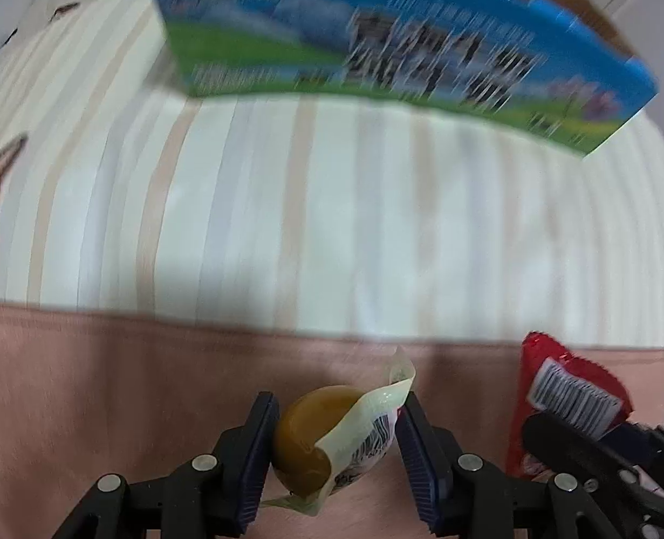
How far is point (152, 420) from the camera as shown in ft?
0.40

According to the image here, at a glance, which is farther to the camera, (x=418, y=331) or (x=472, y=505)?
(x=418, y=331)

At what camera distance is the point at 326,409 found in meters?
0.09

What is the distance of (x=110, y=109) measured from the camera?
154mm

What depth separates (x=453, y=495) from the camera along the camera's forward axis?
6.2 centimetres

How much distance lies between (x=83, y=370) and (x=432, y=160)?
20.7 centimetres

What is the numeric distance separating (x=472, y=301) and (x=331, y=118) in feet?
0.39

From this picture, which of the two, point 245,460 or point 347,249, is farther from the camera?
point 347,249

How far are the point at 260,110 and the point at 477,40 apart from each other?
119mm

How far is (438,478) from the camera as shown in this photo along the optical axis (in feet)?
0.21

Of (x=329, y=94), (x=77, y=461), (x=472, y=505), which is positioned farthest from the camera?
(x=329, y=94)

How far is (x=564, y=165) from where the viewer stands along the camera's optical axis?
17.8 cm

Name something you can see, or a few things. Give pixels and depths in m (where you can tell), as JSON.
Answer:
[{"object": "clear-wrapped amber jelly snack", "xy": [316, 440]}, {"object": "pink-and-striped cloth", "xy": [279, 216], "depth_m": 0.150}]

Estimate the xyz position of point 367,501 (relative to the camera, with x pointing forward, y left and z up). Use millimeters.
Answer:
(125, -16, -106)

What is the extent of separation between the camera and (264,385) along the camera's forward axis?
13.3 centimetres

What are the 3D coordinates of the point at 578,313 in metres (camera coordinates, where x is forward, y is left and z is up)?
(0.154, -0.144, -0.021)

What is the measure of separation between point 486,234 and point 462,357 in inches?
2.58

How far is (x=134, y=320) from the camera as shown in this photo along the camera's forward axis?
13.1cm
